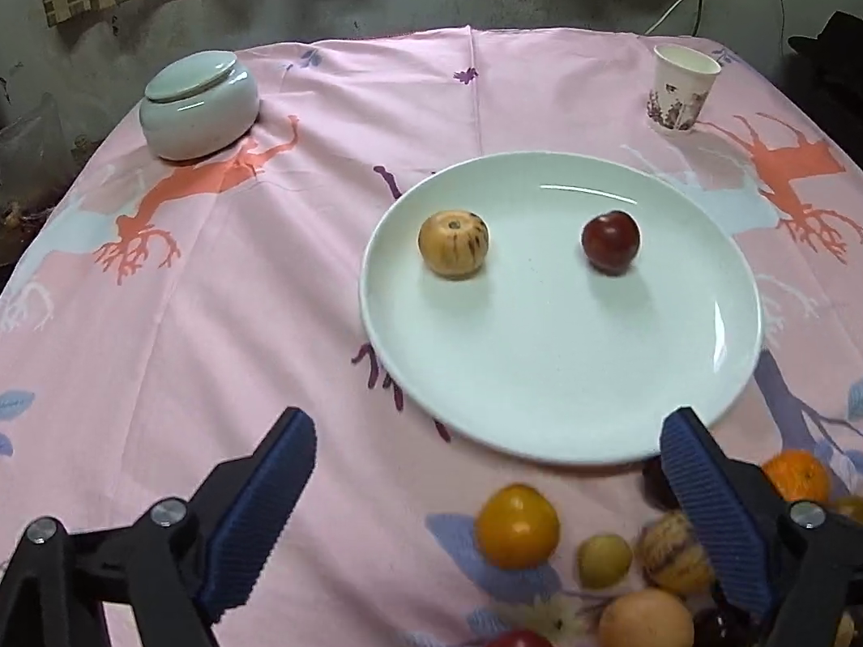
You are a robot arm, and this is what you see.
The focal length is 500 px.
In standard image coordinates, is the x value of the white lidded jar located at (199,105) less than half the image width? Yes.
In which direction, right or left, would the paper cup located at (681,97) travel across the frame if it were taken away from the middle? Right.
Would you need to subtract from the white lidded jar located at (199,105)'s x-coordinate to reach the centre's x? No.
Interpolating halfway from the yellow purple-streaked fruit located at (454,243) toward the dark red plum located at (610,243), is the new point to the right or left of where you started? Right.
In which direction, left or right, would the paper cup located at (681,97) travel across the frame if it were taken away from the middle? Right.
